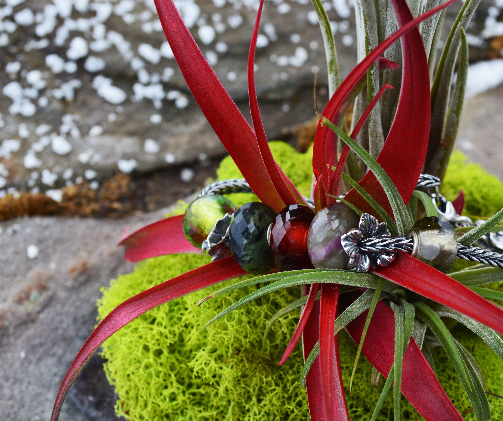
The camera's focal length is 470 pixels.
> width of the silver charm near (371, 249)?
Approx. 0.4 inches
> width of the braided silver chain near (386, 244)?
Approx. 0.1 inches
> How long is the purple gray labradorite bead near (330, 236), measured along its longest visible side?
Approx. 0.5 inches
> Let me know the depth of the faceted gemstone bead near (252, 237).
Approx. 3.9 inches
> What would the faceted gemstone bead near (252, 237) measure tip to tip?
Approx. 0.6 inches
